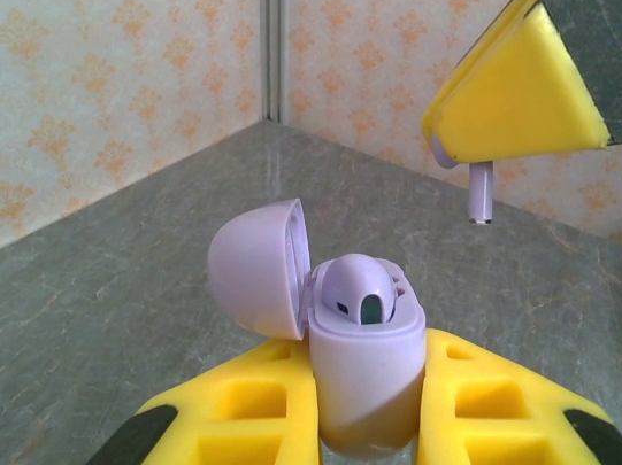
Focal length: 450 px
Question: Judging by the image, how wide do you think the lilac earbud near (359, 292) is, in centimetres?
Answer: 1.2

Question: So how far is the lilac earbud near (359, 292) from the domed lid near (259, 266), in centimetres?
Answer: 1.6

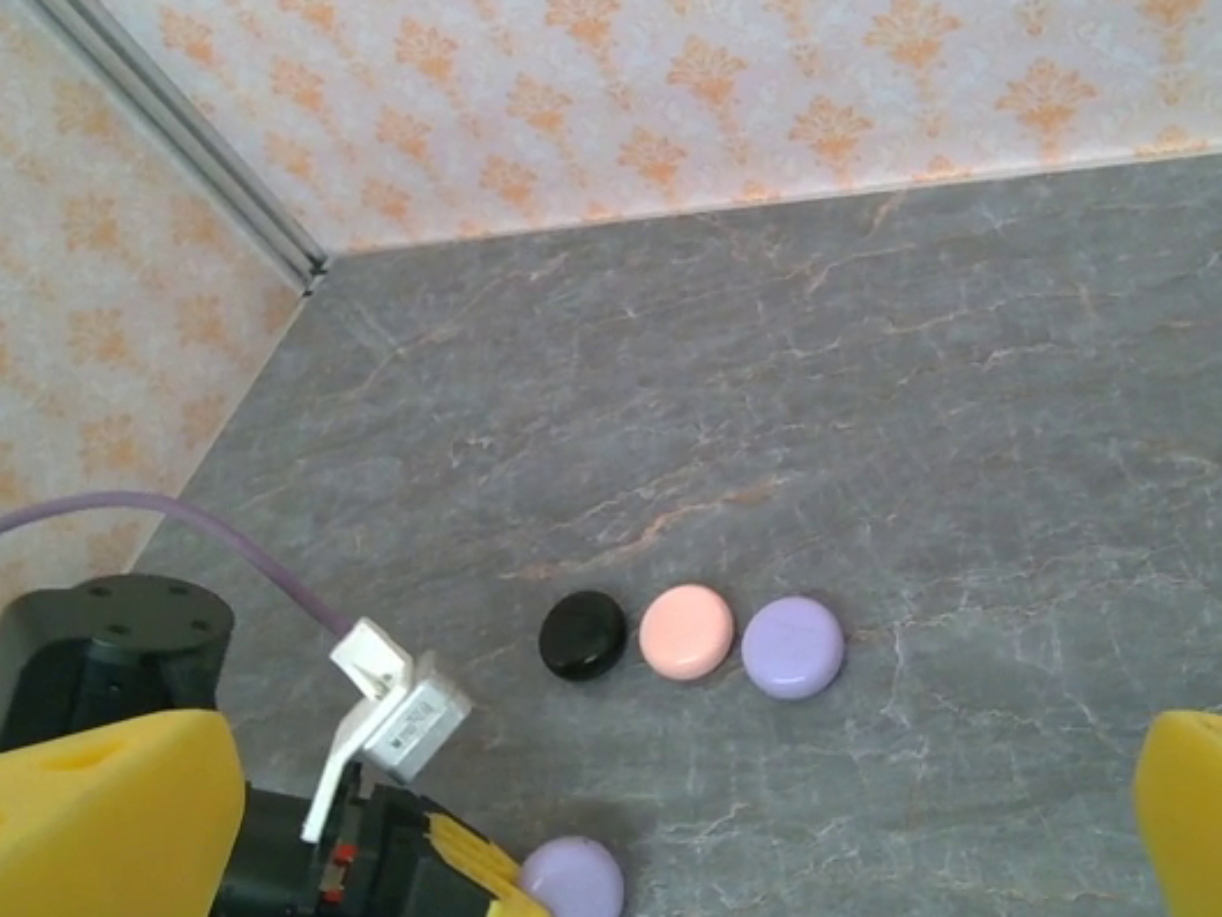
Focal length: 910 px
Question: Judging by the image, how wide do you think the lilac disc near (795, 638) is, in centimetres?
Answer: 4.8

